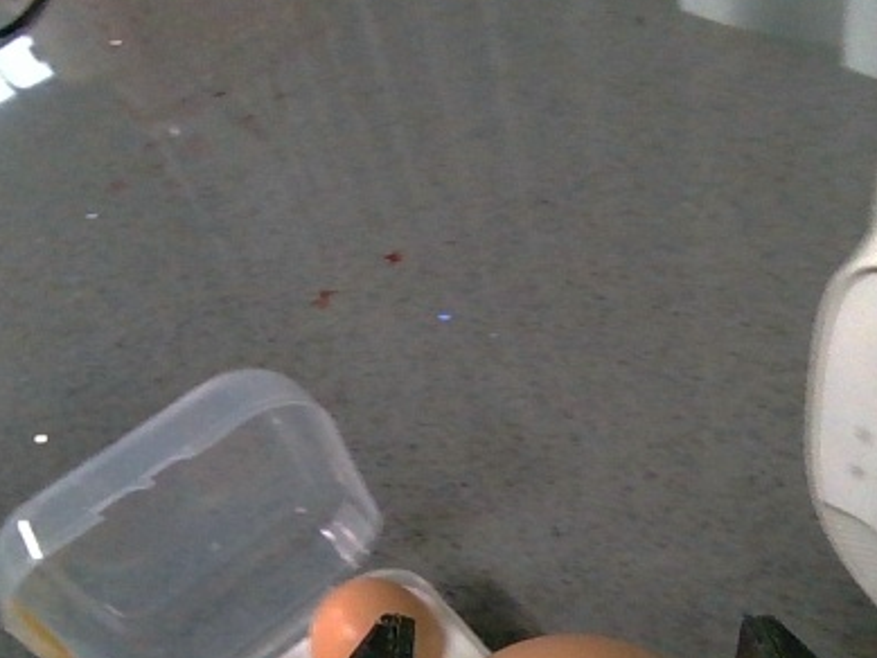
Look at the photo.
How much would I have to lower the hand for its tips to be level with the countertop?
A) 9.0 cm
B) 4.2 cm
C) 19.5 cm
C)
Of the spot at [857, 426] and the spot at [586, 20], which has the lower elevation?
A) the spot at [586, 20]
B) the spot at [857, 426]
A)
